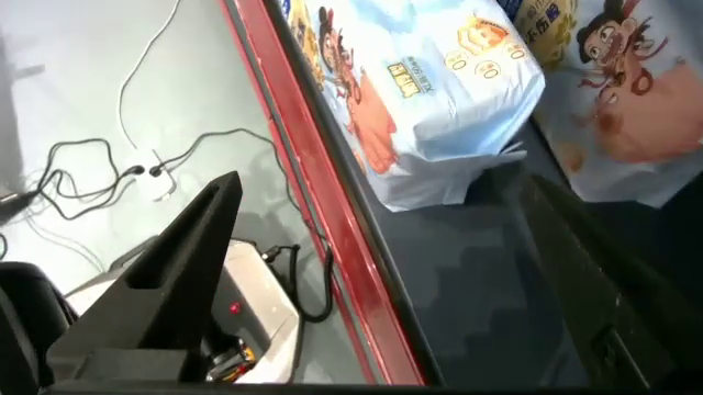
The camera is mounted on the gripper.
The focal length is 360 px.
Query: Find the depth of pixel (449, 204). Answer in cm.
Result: Roughly 23.3 cm.
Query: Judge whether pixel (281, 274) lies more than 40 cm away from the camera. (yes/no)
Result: Yes
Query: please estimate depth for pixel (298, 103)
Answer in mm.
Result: About 286 mm.
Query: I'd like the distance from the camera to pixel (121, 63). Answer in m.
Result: That's 1.322 m.
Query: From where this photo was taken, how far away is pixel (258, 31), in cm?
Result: Close to 32.4 cm.
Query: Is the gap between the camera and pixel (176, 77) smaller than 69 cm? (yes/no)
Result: No
